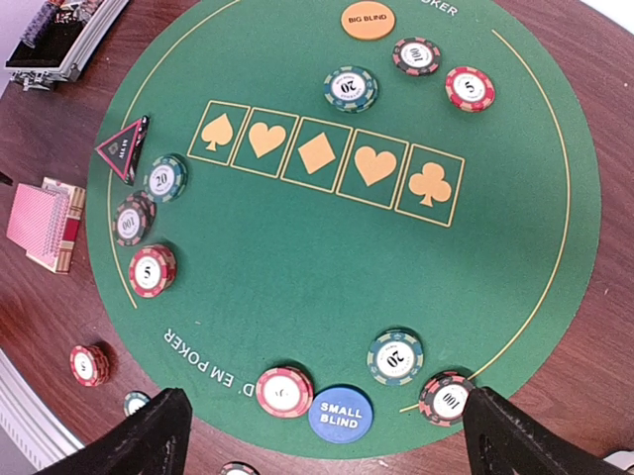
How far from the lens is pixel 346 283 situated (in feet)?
0.793

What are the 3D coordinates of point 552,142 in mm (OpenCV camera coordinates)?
(193, -77, 230)

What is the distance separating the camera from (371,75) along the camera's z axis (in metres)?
0.259

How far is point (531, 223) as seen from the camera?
226 millimetres

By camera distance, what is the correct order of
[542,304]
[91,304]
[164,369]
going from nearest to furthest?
[542,304], [164,369], [91,304]

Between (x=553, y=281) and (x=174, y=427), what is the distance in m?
0.263

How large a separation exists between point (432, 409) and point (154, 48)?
17.01 inches

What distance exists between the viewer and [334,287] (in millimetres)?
242

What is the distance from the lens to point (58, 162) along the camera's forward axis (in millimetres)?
305

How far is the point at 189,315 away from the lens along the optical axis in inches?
10.05

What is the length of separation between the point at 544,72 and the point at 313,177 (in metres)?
0.236

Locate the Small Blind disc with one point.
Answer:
(339,414)

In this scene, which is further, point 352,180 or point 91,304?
point 91,304

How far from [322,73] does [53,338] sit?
1.283 feet

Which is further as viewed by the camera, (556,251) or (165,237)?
(165,237)

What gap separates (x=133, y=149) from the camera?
0.894 ft

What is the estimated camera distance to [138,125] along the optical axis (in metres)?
0.274

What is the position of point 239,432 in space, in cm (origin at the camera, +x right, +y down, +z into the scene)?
(-6.8, 16.3, 23.8)
